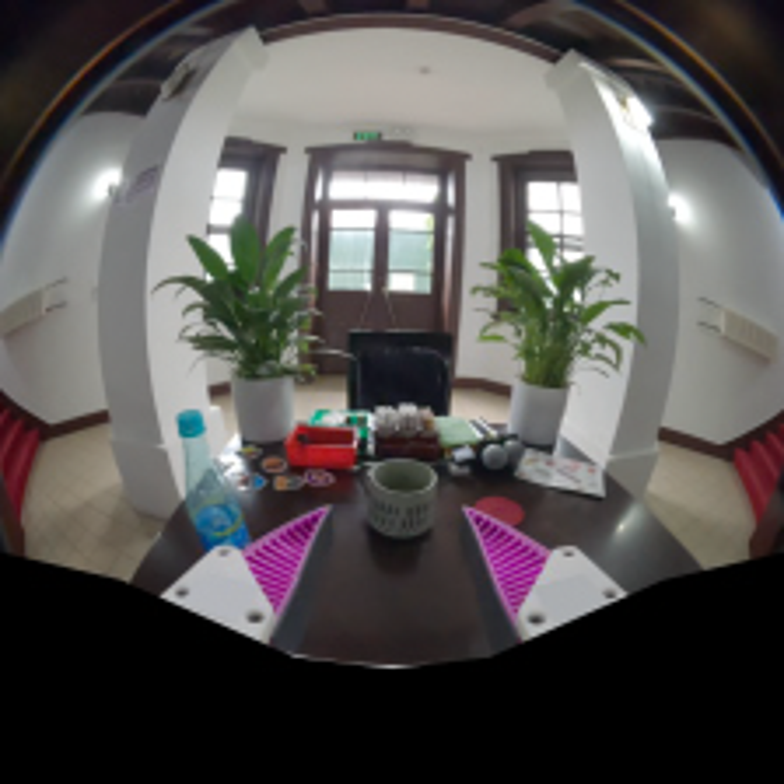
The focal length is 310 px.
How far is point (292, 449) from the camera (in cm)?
56.9
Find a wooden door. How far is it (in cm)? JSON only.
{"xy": [379, 246], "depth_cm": 340.9}
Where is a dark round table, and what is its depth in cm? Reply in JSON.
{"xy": [386, 596], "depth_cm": 31.7}
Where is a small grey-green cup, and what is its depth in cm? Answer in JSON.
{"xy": [404, 498], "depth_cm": 38.2}
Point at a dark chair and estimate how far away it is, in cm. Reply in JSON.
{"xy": [400, 372], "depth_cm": 113.4}
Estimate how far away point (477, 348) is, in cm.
348.7
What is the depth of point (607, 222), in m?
1.004
